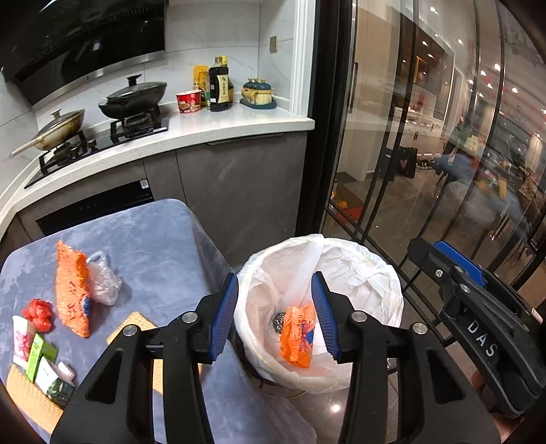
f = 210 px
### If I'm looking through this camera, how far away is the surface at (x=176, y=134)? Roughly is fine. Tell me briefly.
60 cm from the camera.

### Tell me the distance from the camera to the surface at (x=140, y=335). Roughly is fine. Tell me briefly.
Looks like 6 cm.

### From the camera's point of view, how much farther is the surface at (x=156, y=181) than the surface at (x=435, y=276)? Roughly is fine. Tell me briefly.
That's about 54 cm.

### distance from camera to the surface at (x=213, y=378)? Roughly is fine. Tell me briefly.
The depth is 18 cm.

